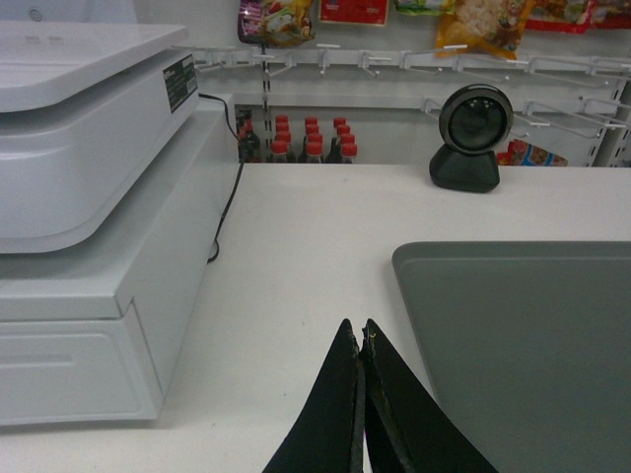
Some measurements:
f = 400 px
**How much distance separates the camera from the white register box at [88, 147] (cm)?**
18.3 cm

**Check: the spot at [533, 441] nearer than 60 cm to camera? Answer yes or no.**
yes

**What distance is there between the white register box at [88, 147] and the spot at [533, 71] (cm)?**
105.4 cm

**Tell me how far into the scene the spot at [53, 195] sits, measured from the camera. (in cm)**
16.8 cm

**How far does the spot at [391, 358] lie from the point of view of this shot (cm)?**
8.2 cm

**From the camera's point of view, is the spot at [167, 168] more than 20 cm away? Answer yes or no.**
yes

